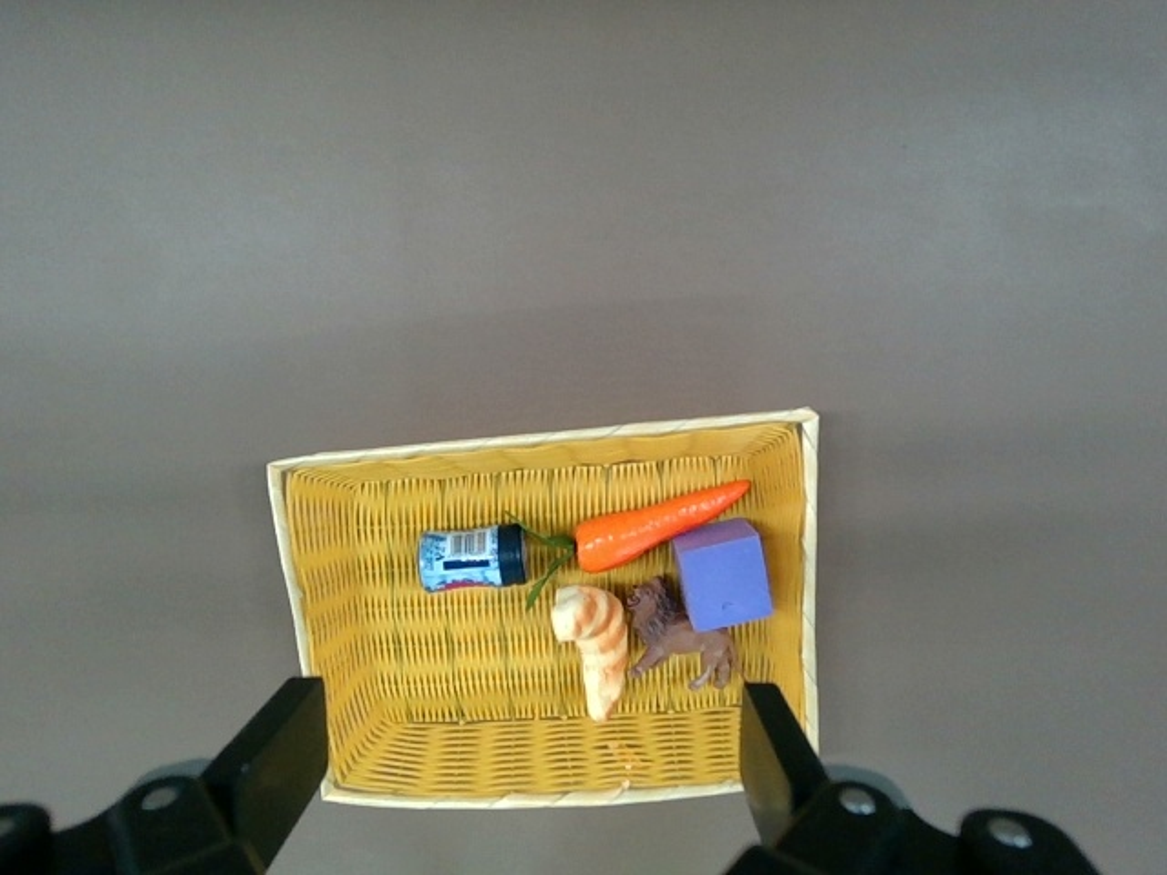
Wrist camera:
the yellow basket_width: 38 cm
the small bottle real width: 4 cm
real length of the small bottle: 8 cm
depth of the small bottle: 52 cm
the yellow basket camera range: 59 cm
